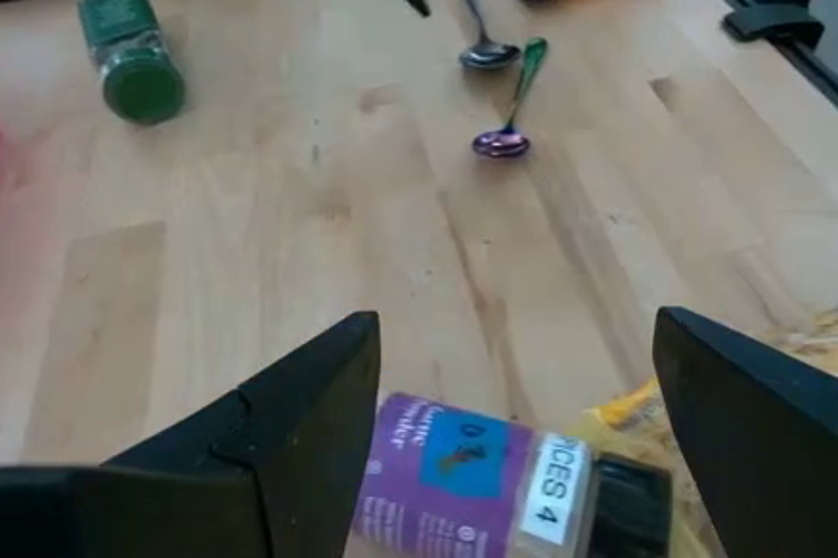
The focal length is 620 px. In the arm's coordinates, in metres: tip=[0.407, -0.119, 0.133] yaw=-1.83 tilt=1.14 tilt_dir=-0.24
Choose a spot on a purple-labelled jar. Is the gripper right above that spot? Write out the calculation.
Purple-labelled jar: pixel (481, 480)
Where the gripper would land: (506, 514)
Error right in the picture ≈ -0.006 m
Error up in the picture ≈ 0.009 m
Picture right, in the arm's axes = (cos(yaw), sin(yaw)) = (cos(-1.83), sin(-1.83)) = (-0.256, -0.967)
Picture up, in the arm's axes = (-sin(yaw), cos(yaw)) = (0.967, -0.256)
Move = error right × picture right + error up × picture up = -0.006 × (-0.256, -0.967) + 0.009 × (0.967, -0.256) = (0.010, 0.003) m
Goal = tip + move = (0.407, -0.119) + (0.010, 0.003) = (0.417, -0.116) m
Length of the move = √(0.010² + 0.003²) = 0.010 m
Lined up (within 0.02 m)? 0.010 < 0.02, so yes
